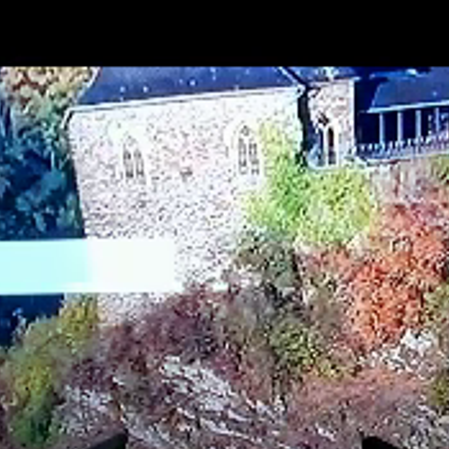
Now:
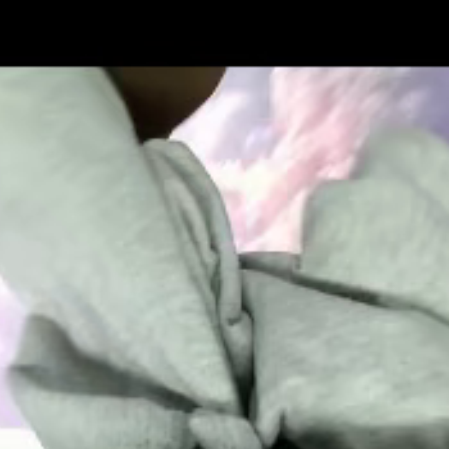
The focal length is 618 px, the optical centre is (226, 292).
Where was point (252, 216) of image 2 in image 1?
out of view
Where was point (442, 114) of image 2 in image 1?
out of view
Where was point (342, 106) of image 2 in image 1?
out of view
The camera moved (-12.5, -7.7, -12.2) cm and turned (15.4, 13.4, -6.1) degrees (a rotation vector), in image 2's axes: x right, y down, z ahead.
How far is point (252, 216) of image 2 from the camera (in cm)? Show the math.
In image 1: out of view, so can't triangulate
Estimated depth ≈ 33.2 cm
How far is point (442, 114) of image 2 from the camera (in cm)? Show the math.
In image 1: out of view, so can't triangulate
Estimated depth ≈ 33.9 cm
